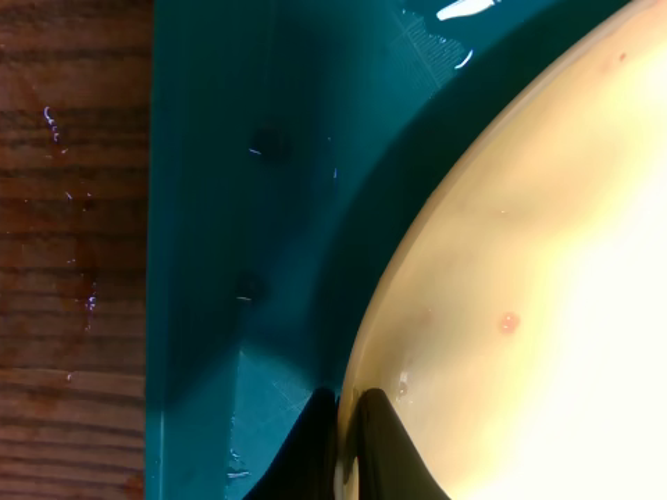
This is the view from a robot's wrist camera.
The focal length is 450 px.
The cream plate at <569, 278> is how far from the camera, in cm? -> Close to 9.0 centimeters.
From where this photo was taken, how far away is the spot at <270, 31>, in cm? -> Approximately 7.6 centimeters.
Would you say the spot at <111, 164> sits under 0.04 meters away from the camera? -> No.
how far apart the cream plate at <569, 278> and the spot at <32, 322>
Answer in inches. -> Close to 4.4 inches.
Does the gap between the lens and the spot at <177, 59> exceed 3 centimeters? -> Yes.
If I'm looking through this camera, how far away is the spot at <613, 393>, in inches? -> I'd estimate 4.0 inches.
